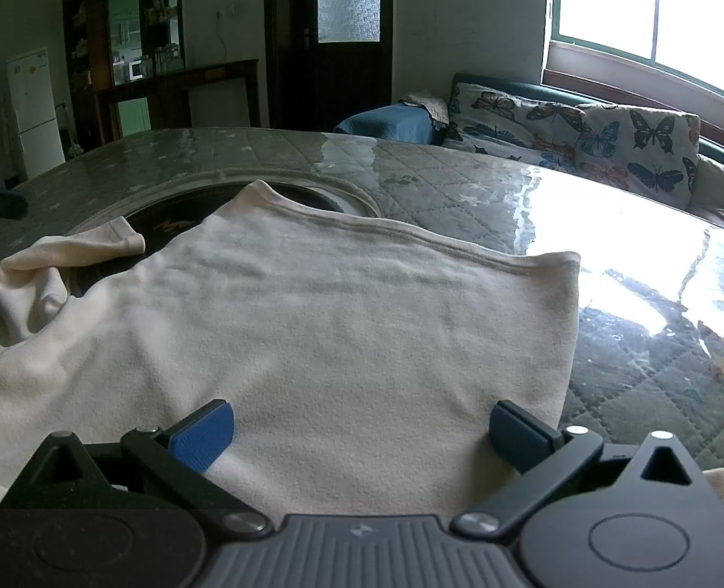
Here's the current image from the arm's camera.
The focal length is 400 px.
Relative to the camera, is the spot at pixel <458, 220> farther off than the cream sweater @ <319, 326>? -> yes
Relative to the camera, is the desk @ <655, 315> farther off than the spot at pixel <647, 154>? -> no
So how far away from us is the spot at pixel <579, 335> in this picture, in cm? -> 18.8 cm
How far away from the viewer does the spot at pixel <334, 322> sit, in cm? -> 18.7 cm
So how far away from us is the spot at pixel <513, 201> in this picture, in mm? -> 340 mm
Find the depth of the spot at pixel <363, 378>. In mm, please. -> 156 mm
